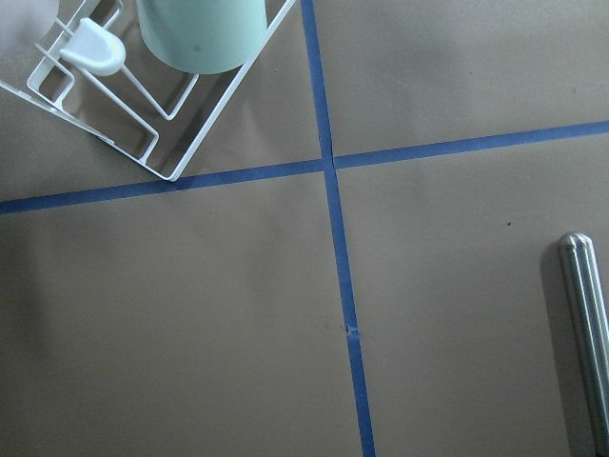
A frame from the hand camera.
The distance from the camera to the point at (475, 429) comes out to 35.2 centimeters.
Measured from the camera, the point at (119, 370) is 34.4 centimeters away.
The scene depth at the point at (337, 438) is 34.9 centimeters.
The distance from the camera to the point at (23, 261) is 34.3 centimeters.
